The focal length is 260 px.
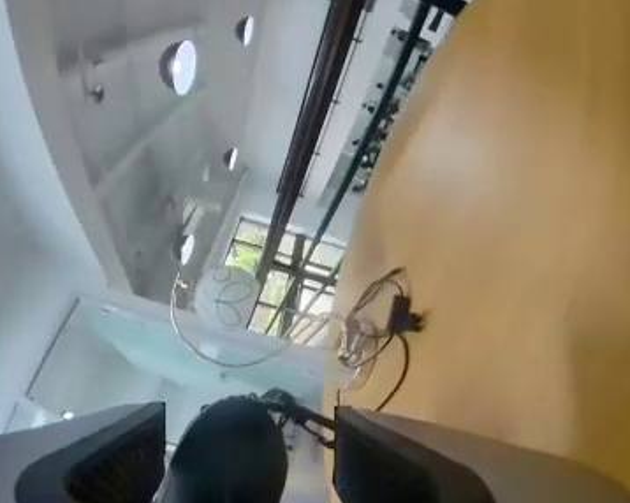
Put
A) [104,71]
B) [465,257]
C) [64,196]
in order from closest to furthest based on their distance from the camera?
[465,257]
[64,196]
[104,71]

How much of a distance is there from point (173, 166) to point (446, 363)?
556.1cm

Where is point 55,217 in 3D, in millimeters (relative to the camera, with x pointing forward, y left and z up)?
(1250, 1696, 288)

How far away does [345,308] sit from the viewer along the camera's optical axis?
2.297ft

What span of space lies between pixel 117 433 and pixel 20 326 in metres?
2.569

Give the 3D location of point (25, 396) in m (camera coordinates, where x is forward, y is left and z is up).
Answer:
(0.999, 1.994, -1.023)

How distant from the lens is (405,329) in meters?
0.403

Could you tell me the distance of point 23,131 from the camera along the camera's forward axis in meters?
0.777

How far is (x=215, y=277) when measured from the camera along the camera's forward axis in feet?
1.478

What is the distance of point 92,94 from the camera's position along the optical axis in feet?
6.155

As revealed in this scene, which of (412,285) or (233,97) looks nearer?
(412,285)

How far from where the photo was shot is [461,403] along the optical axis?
0.885ft

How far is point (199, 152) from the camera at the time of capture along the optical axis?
5.274m

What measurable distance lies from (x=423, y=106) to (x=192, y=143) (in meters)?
5.621

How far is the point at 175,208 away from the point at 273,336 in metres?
4.115

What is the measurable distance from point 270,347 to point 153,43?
454.9cm

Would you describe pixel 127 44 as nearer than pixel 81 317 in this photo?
No

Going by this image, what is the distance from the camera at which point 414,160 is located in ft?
1.858

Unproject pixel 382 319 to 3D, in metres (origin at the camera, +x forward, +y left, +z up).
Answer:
(0.510, -0.132, -0.126)

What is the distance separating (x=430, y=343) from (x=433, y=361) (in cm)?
2.7

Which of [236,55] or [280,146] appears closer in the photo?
[236,55]

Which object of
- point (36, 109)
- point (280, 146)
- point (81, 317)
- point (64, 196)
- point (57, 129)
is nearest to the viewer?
point (36, 109)

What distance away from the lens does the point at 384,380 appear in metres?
0.431
